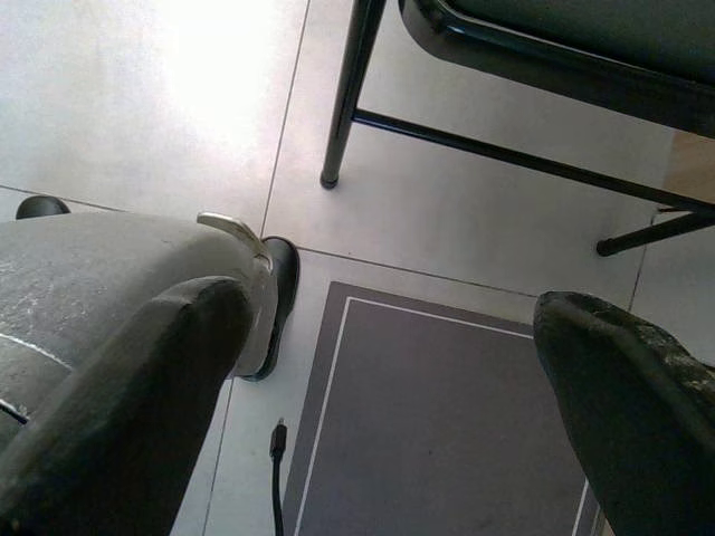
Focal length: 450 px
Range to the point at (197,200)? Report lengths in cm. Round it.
60
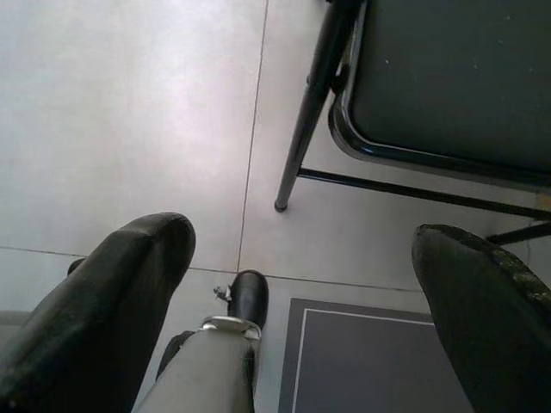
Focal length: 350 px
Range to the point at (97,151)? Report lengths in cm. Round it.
65
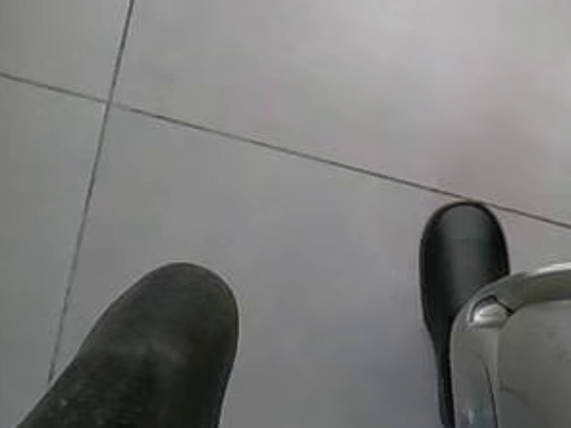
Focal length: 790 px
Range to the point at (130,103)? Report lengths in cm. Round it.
64
